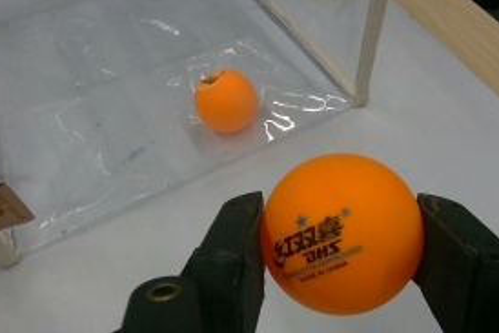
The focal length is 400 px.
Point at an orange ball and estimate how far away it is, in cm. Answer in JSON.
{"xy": [341, 232], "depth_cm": 6.8}
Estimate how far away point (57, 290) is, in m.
0.21
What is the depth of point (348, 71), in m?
0.29
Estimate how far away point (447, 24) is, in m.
0.38
